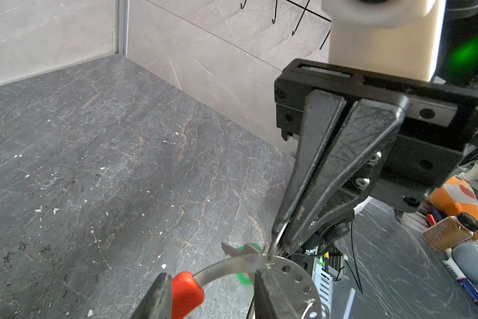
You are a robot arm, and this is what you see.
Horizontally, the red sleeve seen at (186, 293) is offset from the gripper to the left.
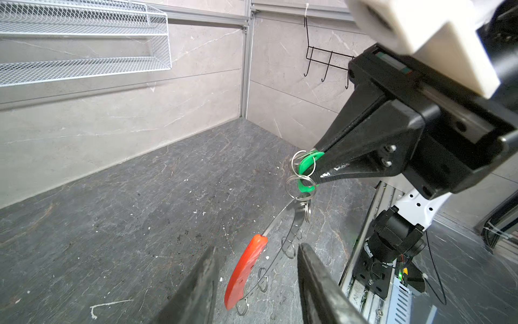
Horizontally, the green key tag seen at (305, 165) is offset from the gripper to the right.
